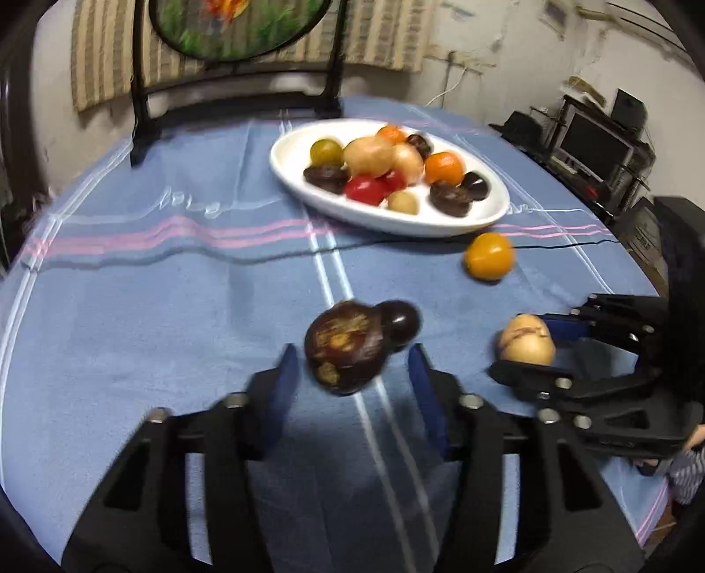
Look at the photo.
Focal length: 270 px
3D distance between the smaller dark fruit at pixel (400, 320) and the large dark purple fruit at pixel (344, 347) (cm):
3.5
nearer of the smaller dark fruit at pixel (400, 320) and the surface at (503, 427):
surface at (503, 427)
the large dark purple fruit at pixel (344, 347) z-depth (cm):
11.6
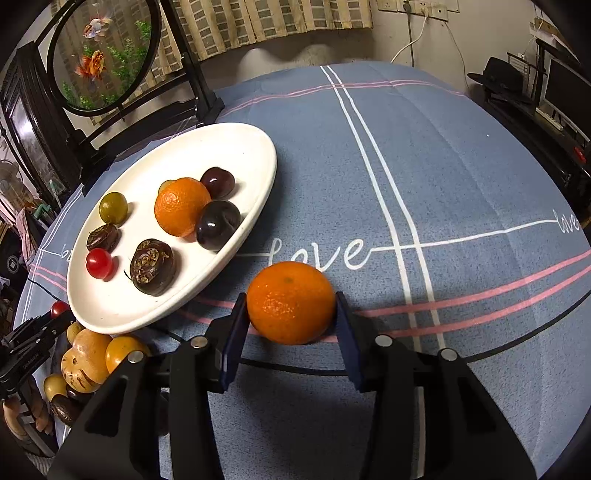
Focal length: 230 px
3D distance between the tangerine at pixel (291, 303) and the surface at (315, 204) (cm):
8.5
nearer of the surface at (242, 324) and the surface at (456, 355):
surface at (456, 355)
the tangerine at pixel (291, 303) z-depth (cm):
9.9
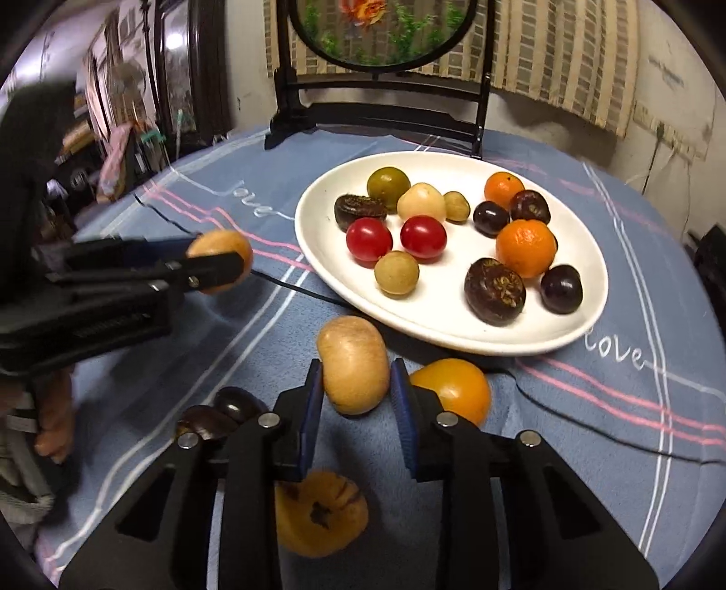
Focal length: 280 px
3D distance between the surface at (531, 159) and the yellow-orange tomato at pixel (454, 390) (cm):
43.3
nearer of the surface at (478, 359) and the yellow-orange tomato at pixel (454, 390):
yellow-orange tomato at pixel (454, 390)
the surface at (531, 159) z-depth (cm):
35.3
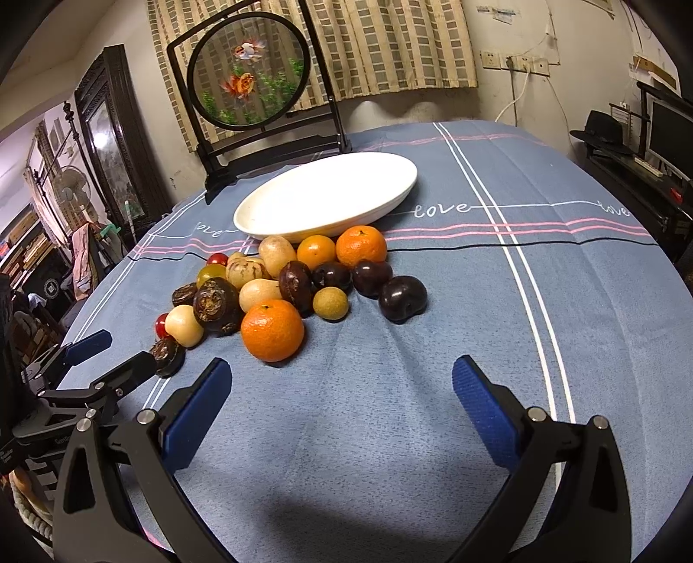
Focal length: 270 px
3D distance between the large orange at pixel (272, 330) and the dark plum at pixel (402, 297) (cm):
9.0
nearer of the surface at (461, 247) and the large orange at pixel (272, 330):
large orange at pixel (272, 330)
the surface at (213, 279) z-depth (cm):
21.5
